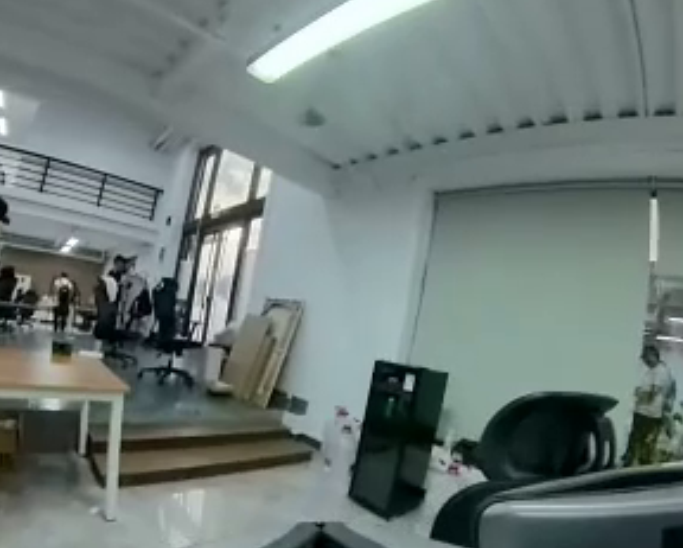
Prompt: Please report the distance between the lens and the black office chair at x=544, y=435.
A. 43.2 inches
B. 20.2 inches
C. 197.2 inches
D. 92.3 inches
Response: B.

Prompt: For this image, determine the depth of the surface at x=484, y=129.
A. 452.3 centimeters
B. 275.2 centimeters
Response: B.

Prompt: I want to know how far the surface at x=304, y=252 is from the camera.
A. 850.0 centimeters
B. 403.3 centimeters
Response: B.

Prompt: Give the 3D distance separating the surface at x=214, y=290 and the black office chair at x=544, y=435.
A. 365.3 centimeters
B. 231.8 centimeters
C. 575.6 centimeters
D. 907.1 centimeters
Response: C.

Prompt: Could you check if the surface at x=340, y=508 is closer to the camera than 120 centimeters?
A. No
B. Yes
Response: A.

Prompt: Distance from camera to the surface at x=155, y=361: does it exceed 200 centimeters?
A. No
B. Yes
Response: B.

